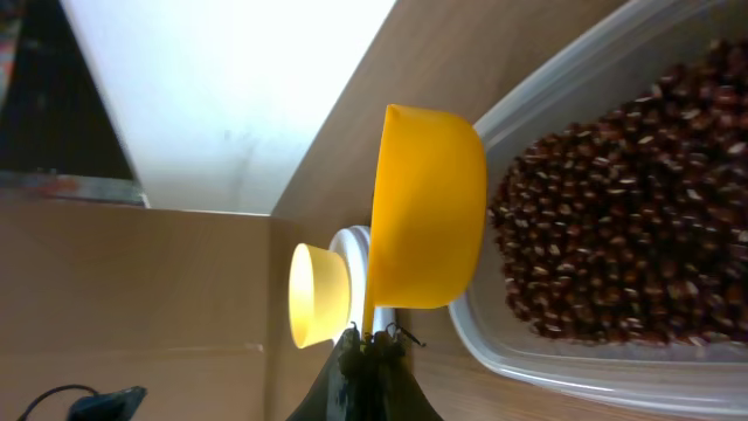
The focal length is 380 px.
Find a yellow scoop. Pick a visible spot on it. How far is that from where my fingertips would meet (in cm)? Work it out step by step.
Where the fingertips would meet: pixel (370, 349), depth ≈ 9.5 cm
Yellow scoop: pixel (429, 188), depth ≈ 10.2 cm
Ahead = object depth - fingertip depth = 10.2 - 9.5 = 0.7 cm
Right of the fingertips ≈ 1.6 cm
Down from the fingertips ≈ -4.0 cm
Distance = sqrt(ahead^2 + right^2 + down^2) = sqrt(0.7^2 + 1.6^2 + (-4.0)^2) = 4.4 cm
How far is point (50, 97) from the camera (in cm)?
72.5
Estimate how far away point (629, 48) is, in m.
0.13
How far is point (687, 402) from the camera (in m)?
0.10
